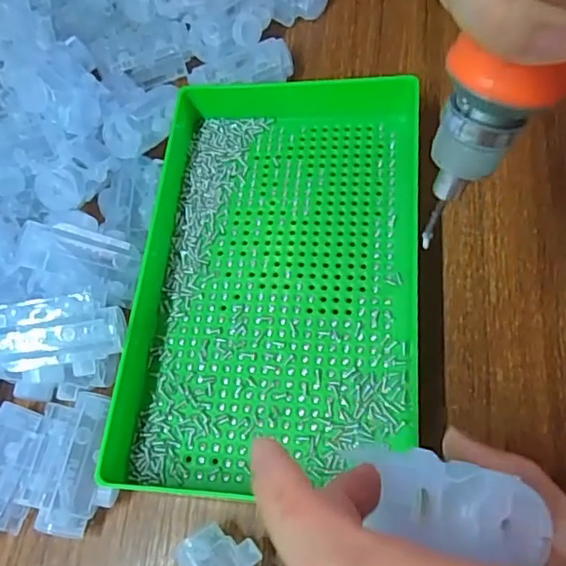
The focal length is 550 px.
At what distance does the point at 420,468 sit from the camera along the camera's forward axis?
0.155m

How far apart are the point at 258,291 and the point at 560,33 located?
204mm

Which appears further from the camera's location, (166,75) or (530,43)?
(166,75)

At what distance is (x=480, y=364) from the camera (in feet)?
0.947

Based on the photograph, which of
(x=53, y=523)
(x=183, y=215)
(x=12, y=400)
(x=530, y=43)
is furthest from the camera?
(x=183, y=215)

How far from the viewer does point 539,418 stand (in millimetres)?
272

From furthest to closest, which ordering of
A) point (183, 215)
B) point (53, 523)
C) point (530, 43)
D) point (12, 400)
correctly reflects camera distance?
point (183, 215) > point (12, 400) > point (53, 523) > point (530, 43)

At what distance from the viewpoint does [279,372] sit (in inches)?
11.31

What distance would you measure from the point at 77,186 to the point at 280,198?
0.118m

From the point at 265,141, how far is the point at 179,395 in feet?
0.552

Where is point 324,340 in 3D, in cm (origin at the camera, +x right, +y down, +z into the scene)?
(2.2, 3.0, 29.2)

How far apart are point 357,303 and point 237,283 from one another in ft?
0.223

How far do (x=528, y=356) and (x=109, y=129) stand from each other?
26.9 cm

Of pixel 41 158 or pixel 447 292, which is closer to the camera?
pixel 447 292

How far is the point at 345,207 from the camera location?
32.7cm

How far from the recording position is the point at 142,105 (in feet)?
1.130

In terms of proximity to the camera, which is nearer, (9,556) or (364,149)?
(9,556)

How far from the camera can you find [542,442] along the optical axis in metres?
0.268

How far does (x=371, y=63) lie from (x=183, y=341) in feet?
0.766

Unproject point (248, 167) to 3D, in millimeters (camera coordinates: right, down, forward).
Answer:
(-22, -72, 347)

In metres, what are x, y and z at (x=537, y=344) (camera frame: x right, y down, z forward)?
(0.131, 0.032, 0.289)

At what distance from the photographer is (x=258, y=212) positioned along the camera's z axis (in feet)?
1.090

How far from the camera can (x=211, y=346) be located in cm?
29.9
